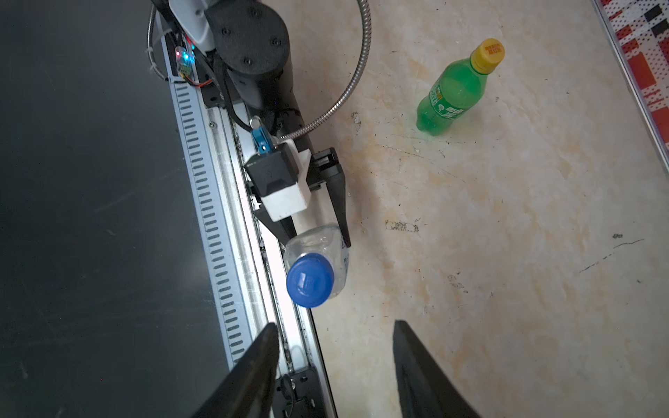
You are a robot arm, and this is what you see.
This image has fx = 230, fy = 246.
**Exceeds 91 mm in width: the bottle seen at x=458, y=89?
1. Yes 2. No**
2

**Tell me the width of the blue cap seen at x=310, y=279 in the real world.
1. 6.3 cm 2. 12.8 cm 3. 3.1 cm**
3

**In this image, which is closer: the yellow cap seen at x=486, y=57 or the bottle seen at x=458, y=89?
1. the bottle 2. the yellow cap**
2

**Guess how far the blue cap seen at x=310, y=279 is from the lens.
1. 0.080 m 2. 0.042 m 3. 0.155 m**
3

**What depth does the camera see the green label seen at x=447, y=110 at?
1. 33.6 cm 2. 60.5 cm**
1

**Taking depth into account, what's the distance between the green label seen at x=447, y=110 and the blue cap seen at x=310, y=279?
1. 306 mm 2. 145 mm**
1

